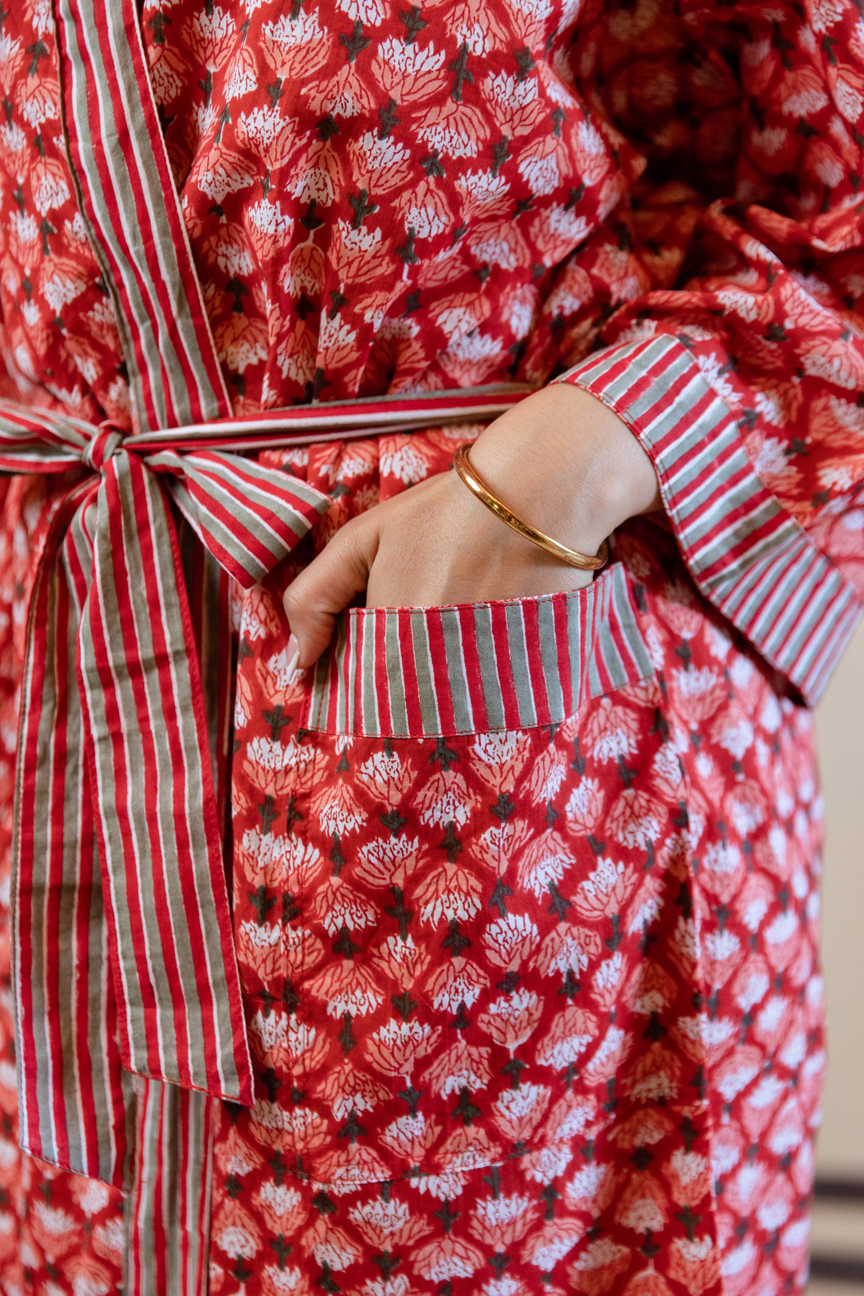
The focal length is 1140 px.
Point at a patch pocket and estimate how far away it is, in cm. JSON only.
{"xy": [478, 664], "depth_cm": 41.1}
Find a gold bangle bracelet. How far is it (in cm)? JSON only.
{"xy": [521, 524], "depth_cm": 40.8}
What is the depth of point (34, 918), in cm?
47.3
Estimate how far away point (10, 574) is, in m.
0.50
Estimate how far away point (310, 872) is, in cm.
43.0
